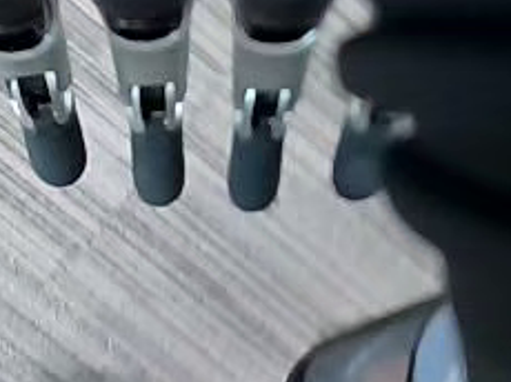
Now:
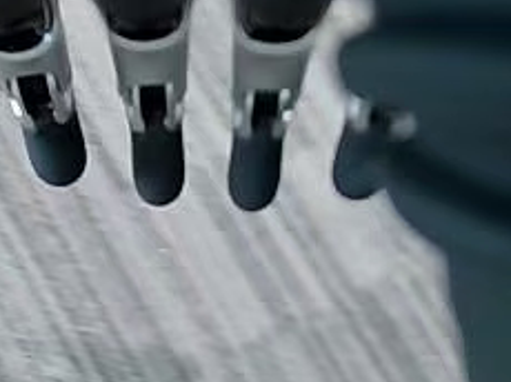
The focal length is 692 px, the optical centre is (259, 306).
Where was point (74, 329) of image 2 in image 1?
out of view
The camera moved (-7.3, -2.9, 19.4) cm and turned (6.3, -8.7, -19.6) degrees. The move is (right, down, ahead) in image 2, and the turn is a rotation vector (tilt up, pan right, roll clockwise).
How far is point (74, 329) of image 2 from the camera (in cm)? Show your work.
Same point in image 1: out of view, so can't triangulate
Depth ≈ 43.0 cm
